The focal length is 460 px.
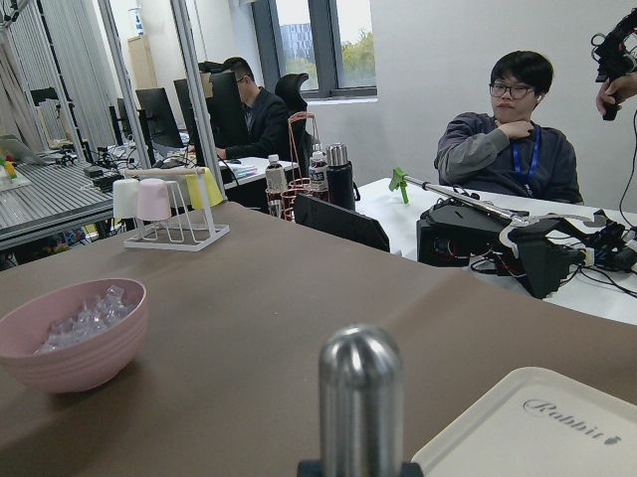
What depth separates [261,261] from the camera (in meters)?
0.940

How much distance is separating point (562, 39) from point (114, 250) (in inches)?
81.87

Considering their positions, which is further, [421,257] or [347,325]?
[421,257]

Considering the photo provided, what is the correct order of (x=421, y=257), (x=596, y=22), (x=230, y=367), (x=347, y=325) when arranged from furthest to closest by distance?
(x=596, y=22)
(x=421, y=257)
(x=347, y=325)
(x=230, y=367)

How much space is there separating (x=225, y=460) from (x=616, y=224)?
878mm

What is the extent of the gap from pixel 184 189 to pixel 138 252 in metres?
0.187

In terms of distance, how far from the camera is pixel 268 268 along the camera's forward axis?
903 mm

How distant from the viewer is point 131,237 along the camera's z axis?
1163 millimetres

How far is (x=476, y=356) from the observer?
571 millimetres

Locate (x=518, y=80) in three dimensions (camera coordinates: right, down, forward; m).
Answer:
(0.694, -0.547, 1.609)

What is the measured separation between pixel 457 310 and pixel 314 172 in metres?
0.775

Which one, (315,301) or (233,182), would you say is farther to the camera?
(233,182)

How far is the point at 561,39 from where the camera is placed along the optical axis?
81.77 inches

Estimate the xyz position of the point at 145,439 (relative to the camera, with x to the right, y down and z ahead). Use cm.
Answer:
(-19.5, 22.7, 51.4)

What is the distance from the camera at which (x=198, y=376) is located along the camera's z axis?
61.1 cm

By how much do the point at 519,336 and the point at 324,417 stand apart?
540 millimetres

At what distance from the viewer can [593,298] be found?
0.840 m

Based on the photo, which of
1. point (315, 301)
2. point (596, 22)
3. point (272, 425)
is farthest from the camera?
point (596, 22)

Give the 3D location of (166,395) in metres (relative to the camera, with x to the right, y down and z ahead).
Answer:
(-0.194, 0.200, 0.583)

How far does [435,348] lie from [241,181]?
162.5 cm

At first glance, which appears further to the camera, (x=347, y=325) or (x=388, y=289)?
(x=388, y=289)

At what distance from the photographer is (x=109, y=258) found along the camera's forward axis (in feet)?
3.513

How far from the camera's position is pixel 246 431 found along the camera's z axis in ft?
1.656
